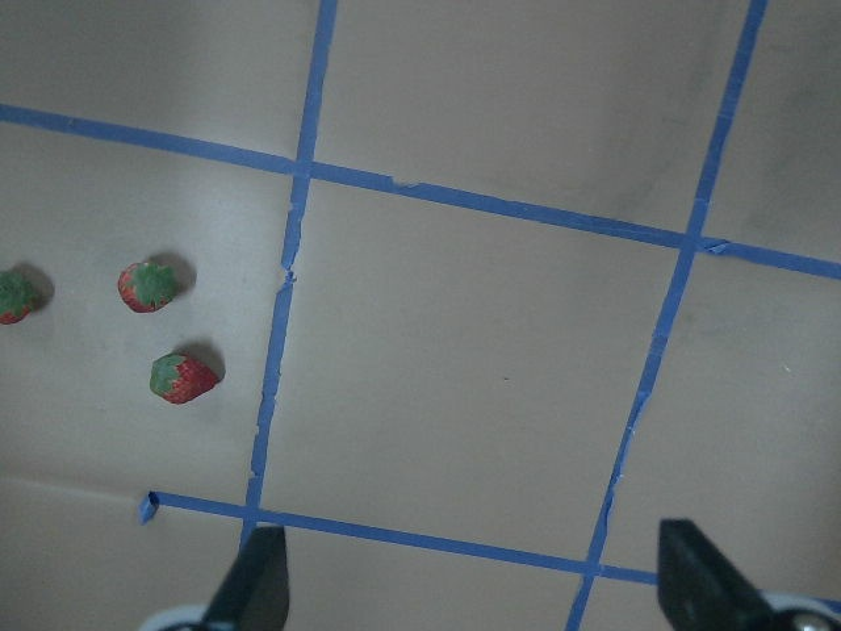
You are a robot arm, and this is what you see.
Does the strawberry at <181, 377> stretch wider than 1.9 centimeters?
(1) No
(2) Yes

2

